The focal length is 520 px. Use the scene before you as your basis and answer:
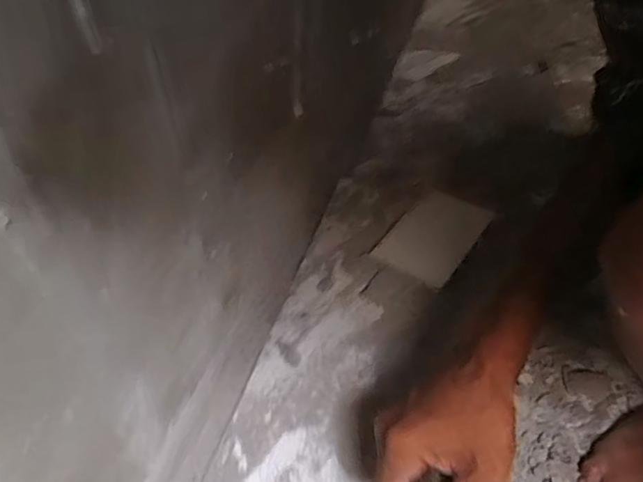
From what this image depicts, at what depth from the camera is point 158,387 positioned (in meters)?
0.307

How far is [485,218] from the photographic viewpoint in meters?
0.634

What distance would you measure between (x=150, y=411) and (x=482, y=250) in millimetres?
406

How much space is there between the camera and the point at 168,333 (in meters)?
0.301

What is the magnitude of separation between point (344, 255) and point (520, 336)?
271mm

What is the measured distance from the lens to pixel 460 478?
1.062 feet

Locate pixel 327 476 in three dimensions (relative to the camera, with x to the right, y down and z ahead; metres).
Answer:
(0.005, 0.198, 0.437)

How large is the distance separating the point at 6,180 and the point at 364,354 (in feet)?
1.349

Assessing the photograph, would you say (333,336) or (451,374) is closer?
(451,374)

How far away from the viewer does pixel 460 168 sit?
711 mm

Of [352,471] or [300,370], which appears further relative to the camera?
[300,370]

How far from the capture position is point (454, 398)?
13.47 inches

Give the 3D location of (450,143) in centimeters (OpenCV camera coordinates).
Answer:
(18.2, -13.9, 74.5)

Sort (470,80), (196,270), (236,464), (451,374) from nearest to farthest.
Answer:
1. (196,270)
2. (451,374)
3. (236,464)
4. (470,80)

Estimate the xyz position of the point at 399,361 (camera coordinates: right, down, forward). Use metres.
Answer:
(0.076, 0.118, 0.513)

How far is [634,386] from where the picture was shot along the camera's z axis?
503 millimetres

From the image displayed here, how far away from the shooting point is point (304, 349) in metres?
0.517

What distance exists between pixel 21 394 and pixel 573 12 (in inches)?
42.79

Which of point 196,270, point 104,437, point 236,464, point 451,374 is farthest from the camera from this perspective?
point 236,464

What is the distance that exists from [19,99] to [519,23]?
1016mm

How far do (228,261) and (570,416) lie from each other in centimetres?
35.2

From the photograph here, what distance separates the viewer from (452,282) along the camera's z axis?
56.5cm

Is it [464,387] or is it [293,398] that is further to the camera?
[293,398]
